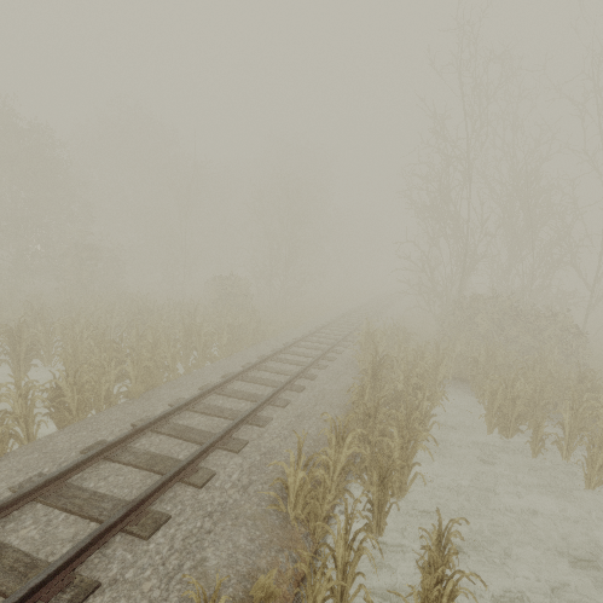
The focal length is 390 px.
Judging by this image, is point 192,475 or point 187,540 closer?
point 187,540

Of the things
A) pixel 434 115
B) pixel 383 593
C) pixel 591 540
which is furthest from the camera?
pixel 434 115

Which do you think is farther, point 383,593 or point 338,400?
point 338,400

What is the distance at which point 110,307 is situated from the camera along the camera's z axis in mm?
17289

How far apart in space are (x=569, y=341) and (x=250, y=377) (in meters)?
14.8

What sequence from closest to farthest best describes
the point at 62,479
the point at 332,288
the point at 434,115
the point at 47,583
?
the point at 47,583 < the point at 62,479 < the point at 434,115 < the point at 332,288

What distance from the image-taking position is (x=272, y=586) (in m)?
4.50

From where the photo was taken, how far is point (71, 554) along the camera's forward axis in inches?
171

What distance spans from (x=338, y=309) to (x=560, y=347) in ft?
49.3

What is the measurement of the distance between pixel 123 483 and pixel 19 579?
1925 mm

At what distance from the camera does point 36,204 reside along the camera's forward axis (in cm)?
2426

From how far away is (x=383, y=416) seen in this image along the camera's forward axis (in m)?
8.94

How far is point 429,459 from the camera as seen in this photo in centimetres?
922

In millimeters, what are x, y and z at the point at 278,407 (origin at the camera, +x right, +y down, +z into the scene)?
(-576, 2662, 9538)

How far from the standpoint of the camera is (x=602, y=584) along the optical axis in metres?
5.87

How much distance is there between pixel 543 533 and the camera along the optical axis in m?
6.92

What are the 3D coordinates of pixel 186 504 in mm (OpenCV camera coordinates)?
(-1718, 3043, 5686)

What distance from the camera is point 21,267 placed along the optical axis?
23499 millimetres

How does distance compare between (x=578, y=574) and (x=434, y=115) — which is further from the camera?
(x=434, y=115)

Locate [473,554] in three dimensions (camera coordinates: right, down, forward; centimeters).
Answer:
(287, 424, 634)

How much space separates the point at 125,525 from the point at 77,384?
5248 mm
